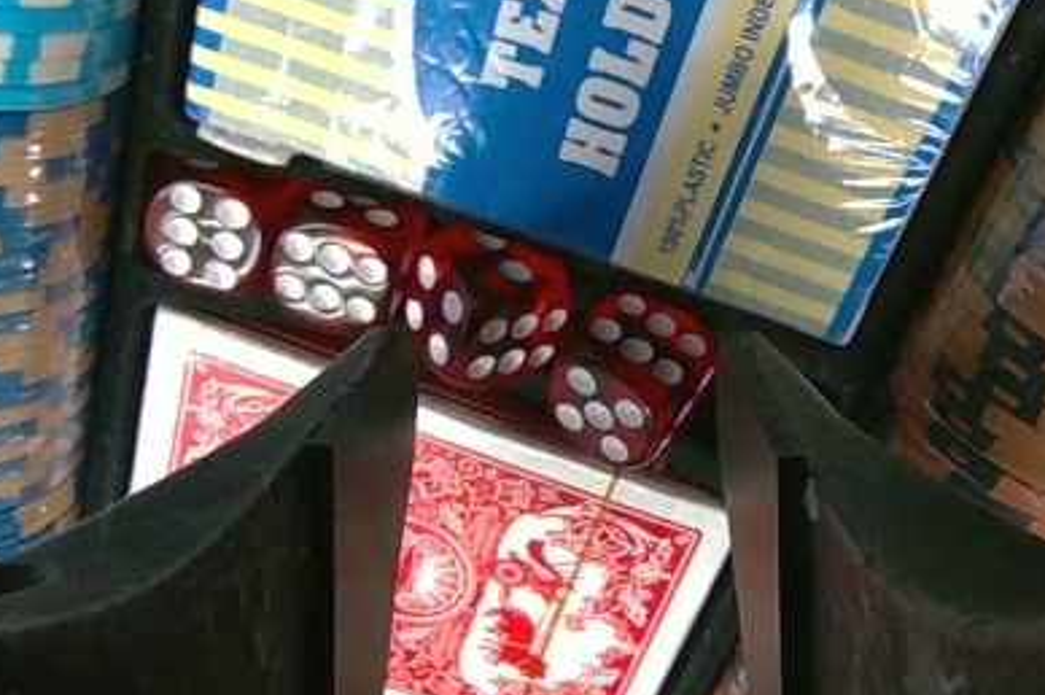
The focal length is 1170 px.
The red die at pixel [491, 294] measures 0.02 m across.
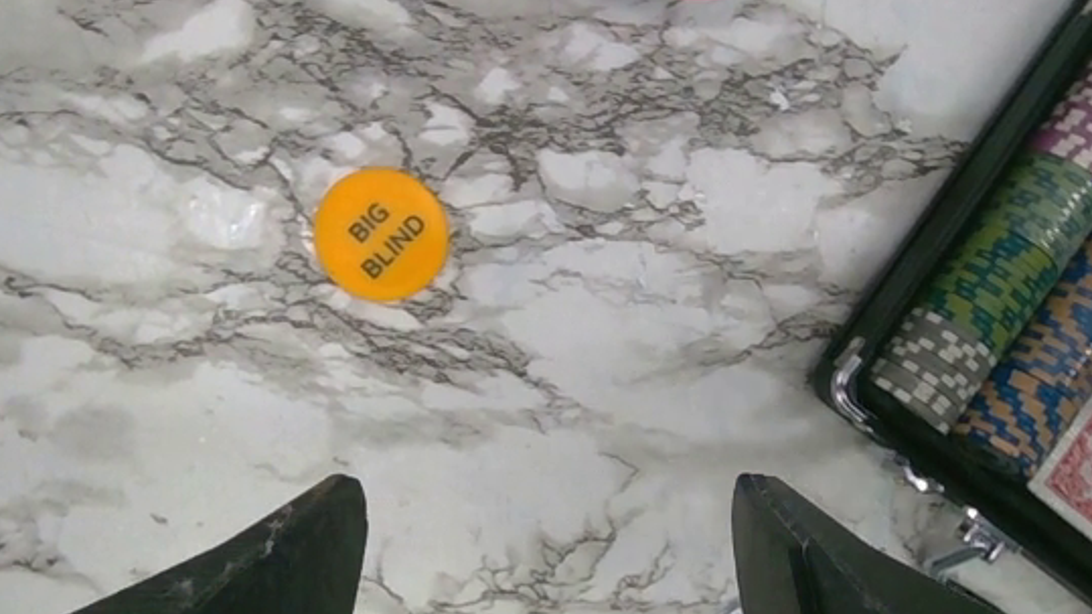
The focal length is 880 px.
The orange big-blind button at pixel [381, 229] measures 0.05 m across.
